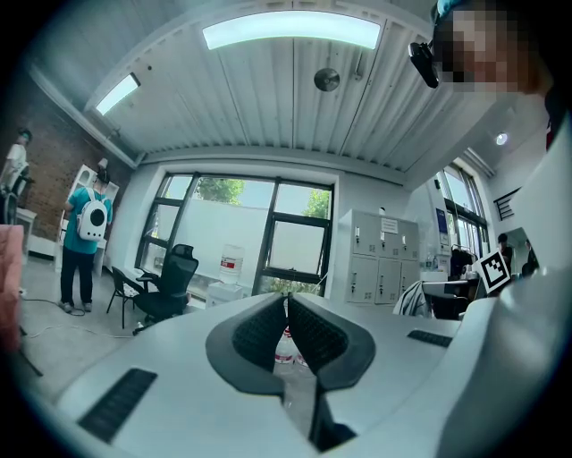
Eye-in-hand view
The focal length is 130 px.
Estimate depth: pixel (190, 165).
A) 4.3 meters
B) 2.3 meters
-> B) 2.3 meters
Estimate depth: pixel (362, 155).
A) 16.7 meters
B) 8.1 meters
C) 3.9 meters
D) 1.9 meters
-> D) 1.9 meters
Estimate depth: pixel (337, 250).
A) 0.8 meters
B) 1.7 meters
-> B) 1.7 meters
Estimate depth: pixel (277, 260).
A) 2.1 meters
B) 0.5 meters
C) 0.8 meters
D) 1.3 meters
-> A) 2.1 meters
